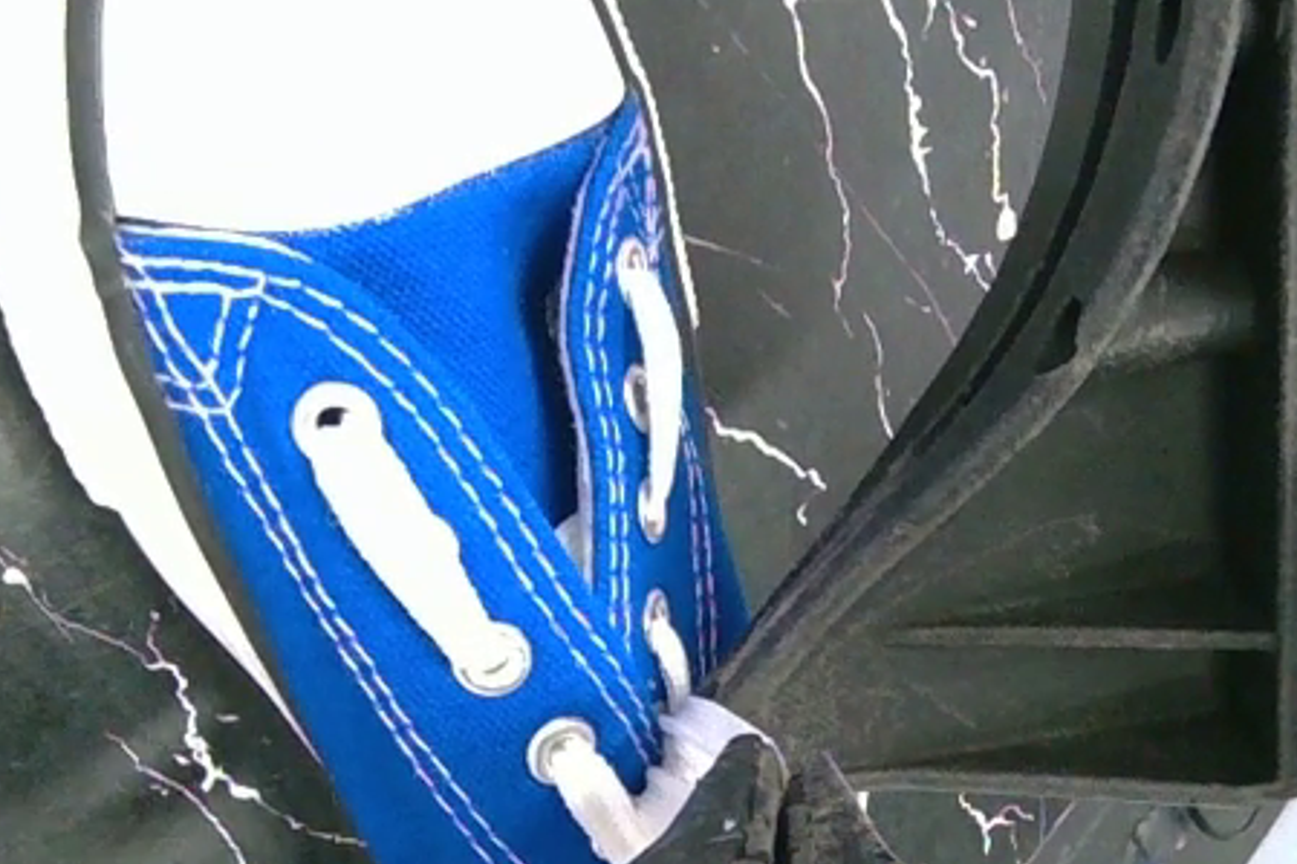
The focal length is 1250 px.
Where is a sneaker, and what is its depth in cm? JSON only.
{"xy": [322, 171], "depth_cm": 13.5}
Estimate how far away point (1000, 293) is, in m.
0.162
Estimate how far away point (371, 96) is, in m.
0.138
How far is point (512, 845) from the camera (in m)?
0.168
